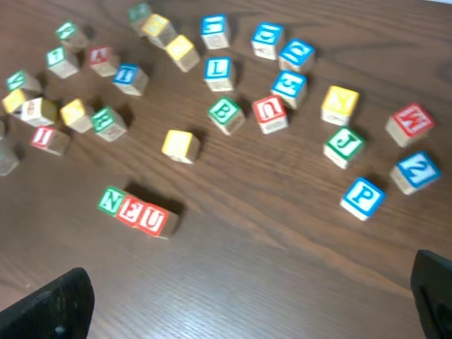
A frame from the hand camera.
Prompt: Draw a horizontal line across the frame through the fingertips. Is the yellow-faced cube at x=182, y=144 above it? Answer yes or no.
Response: Yes

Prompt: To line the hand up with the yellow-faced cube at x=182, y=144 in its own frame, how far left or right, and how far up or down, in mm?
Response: 73 millimeters to the left, then 53 millimeters down

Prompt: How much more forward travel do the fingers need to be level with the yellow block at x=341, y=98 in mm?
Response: Approximately 275 millimeters

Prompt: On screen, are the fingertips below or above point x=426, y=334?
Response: Above

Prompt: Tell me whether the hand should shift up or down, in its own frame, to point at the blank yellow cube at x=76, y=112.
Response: Down

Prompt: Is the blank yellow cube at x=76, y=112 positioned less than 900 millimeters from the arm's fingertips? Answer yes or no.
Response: Yes

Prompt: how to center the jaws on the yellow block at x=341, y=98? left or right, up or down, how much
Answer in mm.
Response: 106 millimeters to the right, then 3 millimeters up

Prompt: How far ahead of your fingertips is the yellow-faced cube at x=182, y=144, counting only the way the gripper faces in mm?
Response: Approximately 280 millimeters

